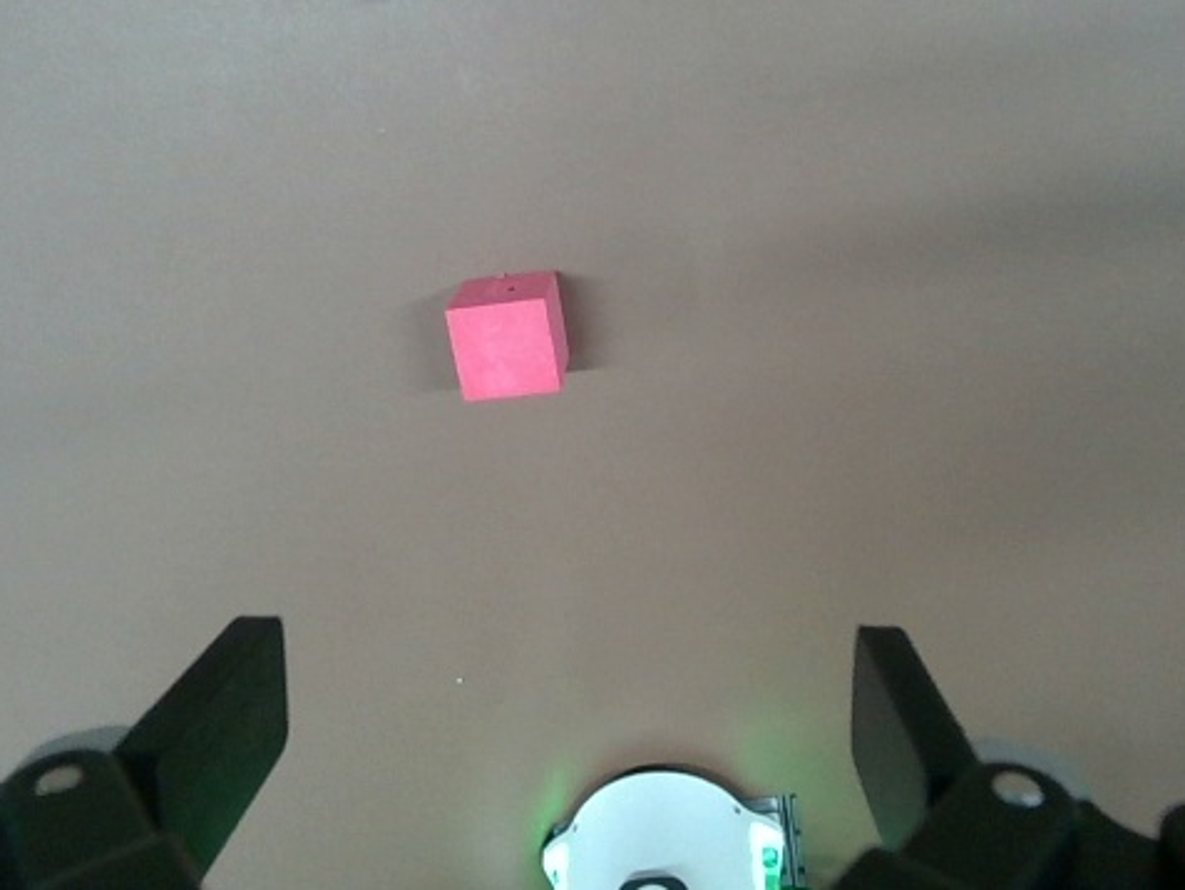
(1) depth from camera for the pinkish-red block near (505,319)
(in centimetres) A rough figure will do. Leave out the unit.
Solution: 56
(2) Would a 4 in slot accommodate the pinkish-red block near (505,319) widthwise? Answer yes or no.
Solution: Yes
